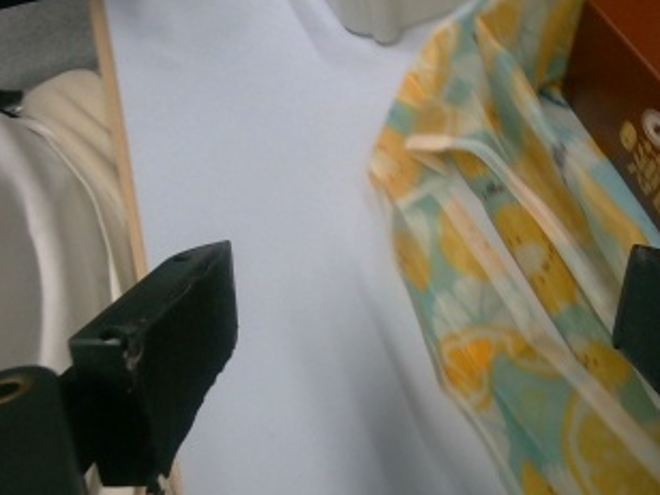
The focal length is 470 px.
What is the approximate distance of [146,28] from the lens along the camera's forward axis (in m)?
0.325

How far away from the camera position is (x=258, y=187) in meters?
0.235

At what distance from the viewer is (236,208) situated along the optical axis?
230 millimetres

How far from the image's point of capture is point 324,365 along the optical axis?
0.182 m

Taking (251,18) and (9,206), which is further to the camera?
(251,18)

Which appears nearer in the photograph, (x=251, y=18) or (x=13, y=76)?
(x=251, y=18)

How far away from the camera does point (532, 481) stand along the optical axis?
13.9 cm

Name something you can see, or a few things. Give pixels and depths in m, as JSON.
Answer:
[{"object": "lemon-print bag", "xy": [504, 268], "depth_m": 0.172}]

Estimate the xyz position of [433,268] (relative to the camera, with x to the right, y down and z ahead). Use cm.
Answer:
(4.2, 0.9, 18.4)

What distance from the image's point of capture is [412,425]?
16.5 centimetres

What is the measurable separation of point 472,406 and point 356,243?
3.45 inches

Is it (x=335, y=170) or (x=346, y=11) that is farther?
(x=346, y=11)

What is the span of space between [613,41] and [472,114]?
6.2 cm

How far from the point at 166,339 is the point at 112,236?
211 millimetres

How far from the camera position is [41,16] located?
57.12 inches

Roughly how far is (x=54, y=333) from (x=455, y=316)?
0.178 m

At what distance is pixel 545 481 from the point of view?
13.8 centimetres

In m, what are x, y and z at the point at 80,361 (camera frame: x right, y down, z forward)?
(-0.033, 0.015, 0.066)
